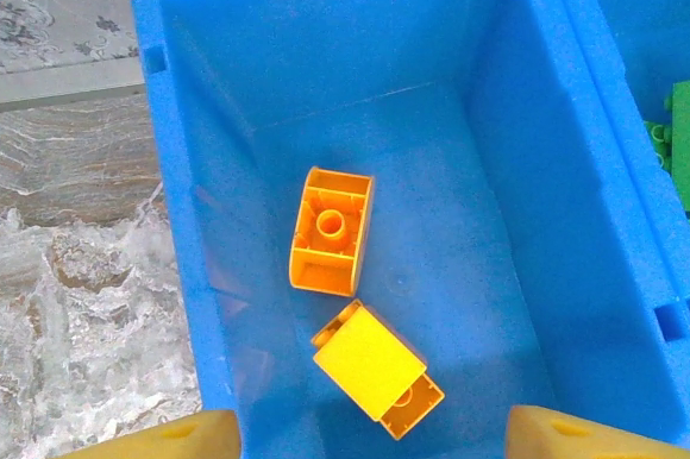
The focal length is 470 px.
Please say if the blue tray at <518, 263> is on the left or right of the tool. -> Right.
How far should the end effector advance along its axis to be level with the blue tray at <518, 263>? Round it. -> Something like 16 centimeters.
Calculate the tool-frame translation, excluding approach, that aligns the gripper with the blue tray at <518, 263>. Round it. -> Shift 8 centimeters to the right and 4 centimeters down.
